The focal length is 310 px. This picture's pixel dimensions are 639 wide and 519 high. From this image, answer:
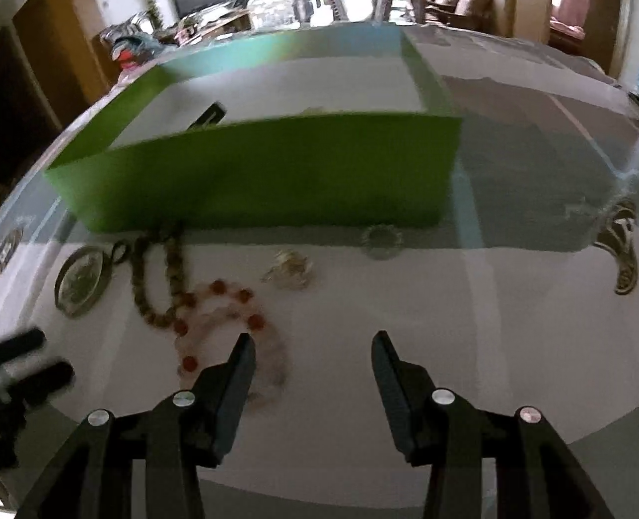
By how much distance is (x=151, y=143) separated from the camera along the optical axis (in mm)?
136

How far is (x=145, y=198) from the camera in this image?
0.172 meters

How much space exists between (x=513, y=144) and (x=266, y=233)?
227 millimetres

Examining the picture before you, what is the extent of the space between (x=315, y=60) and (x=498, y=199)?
0.225 m

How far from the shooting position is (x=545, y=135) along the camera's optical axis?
0.229 meters

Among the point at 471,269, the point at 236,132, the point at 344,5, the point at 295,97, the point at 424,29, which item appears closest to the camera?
the point at 236,132

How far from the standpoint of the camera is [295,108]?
25.1 cm

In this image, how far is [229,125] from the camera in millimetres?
128

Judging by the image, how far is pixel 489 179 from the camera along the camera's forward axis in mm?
195

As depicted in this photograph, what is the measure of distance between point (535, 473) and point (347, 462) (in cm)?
8.4

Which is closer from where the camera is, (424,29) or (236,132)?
(236,132)

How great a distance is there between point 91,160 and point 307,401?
0.188 metres

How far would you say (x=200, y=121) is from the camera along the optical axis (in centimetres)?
24.9

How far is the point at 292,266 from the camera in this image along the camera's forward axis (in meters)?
0.165

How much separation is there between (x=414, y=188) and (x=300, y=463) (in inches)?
5.61

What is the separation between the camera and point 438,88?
0.460 feet

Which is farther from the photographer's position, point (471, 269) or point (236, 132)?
point (471, 269)

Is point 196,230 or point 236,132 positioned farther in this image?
point 196,230

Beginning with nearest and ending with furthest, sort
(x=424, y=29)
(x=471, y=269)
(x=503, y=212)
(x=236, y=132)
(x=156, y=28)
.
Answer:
(x=236, y=132) → (x=471, y=269) → (x=503, y=212) → (x=424, y=29) → (x=156, y=28)

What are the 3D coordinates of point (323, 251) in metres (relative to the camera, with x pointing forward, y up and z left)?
(0.173, 0.005, -0.003)

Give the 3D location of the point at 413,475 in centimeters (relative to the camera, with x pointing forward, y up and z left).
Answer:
(10.1, -9.0, -4.0)

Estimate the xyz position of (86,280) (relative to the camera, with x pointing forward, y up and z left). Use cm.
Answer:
(18.3, -1.6, 17.7)

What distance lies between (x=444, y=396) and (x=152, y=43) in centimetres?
344.0
